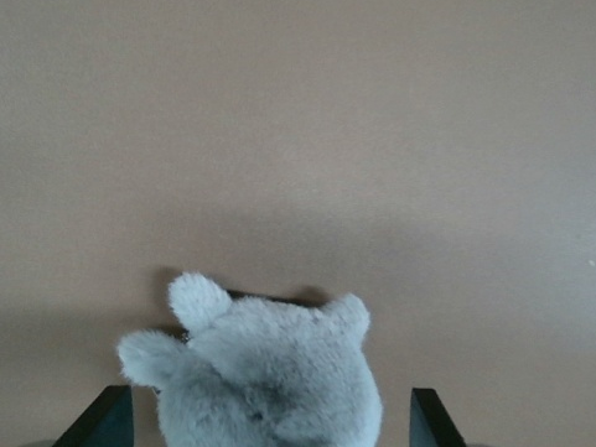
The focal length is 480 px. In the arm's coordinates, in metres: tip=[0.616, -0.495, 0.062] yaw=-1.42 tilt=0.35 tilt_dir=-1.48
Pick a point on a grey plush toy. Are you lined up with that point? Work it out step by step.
Grey plush toy: pixel (267, 403)
Where the gripper would land: (265, 407)
Gap right in the image ≈ 0.001 m
Gap up in the image ≈ 0.001 m
Image right, in the arm's axes = (cos(yaw), sin(yaw)) = (cos(-1.42), sin(-1.42)) = (0.150, -0.989)
Image up, in the arm's axes = (-sin(yaw), cos(yaw)) = (0.989, 0.150)
Move = gap right × image right + gap up × image up = 0.001 × (0.150, -0.989) + 0.001 × (0.989, 0.150) = (0.001, -0.001) m
New position = tip + move = (0.616, -0.495) + (0.001, -0.001) = (0.617, -0.496) m
Length of the move = √(0.001² + (-0.001)²) = 0.001 m
Lined up (within 0.02 m)? 0.001 < 0.02, so yes
